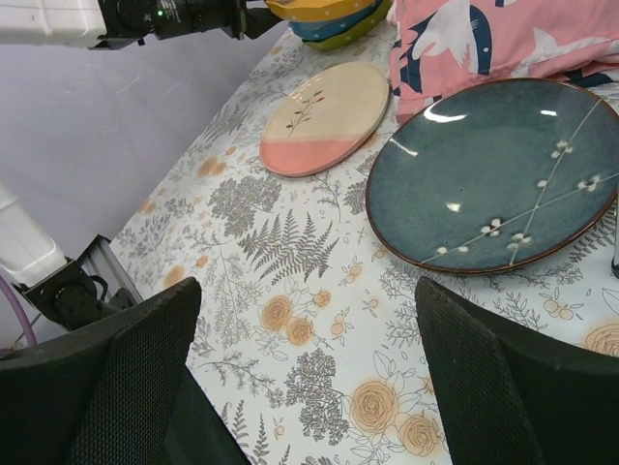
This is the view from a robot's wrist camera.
Operator: If the gripper were to line up with the cream-pink plate at <321, 123>, would it shift left or right?
Robot: right
Operator: Guess how far the cream-pink plate at <321, 123> is from the lens. (Unit: millimetres)
Robot: 534
Operator: left or right of the gripper, the dark teal plate at <499, 173>?
Robot: right
Operator: Tell me whether the jaws would still fall short of the dark teal plate at <499, 173> once pushed 81mm along their axis. Answer yes or no.
Robot: yes
